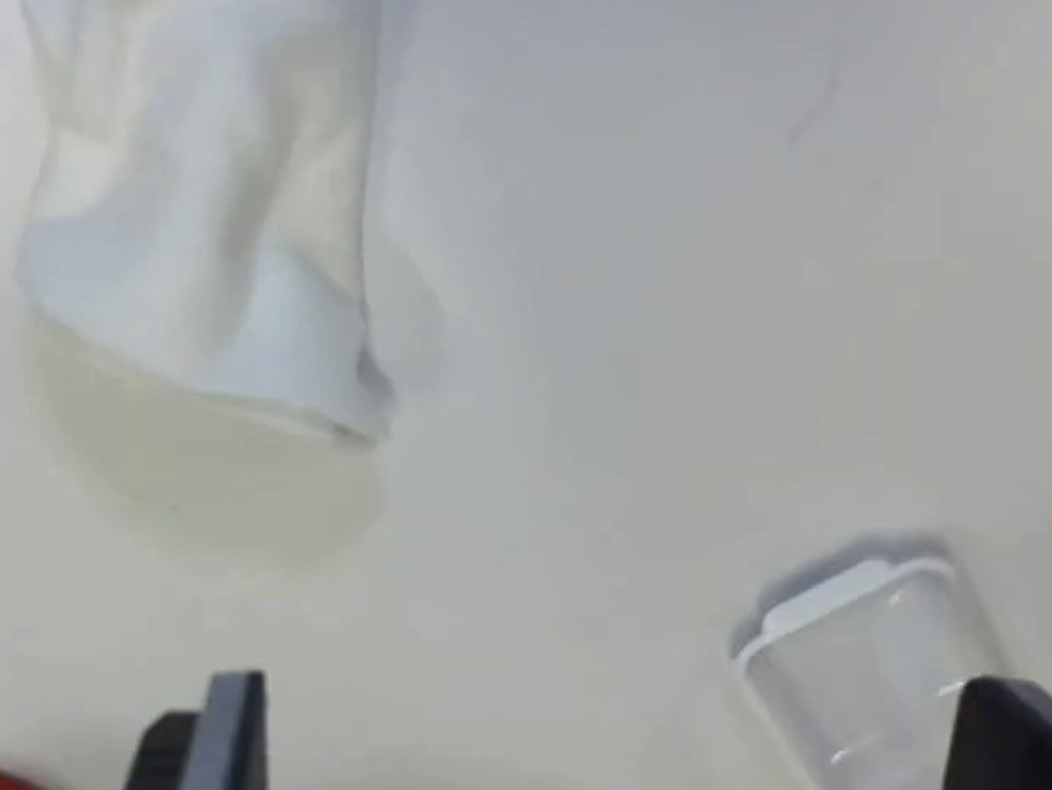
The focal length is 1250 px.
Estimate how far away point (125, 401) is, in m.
0.464
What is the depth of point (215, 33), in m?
0.386
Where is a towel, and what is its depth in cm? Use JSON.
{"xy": [203, 55], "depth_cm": 38.9}
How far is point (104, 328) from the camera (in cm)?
41.1
